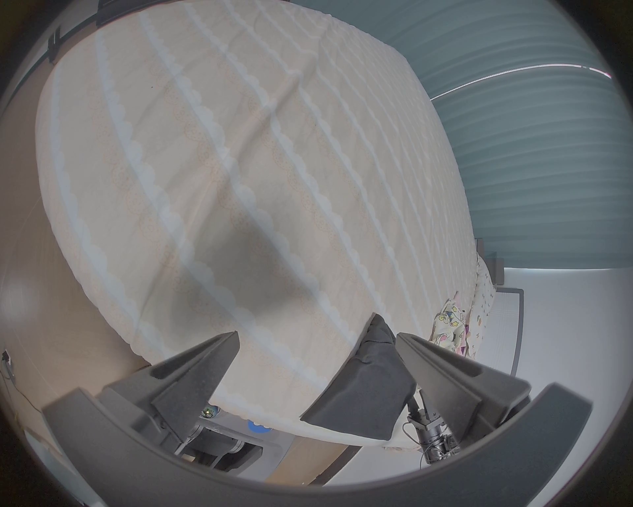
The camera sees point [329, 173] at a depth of 21 cm.
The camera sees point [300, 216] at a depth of 19 cm.
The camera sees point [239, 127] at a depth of 14 cm.
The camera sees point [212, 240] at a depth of 14 cm.
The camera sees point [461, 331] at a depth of 44 cm.
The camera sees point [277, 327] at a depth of 17 cm.
